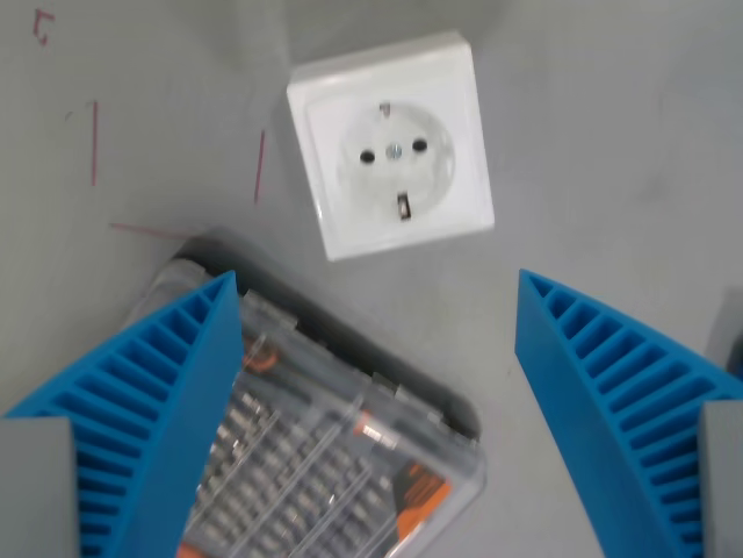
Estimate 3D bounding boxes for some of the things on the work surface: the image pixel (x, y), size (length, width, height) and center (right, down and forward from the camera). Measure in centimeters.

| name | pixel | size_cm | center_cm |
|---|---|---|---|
| white power socket | [391, 144] | [6.4, 6.0, 4.9] | [0.7, -5.1, 25.9] |

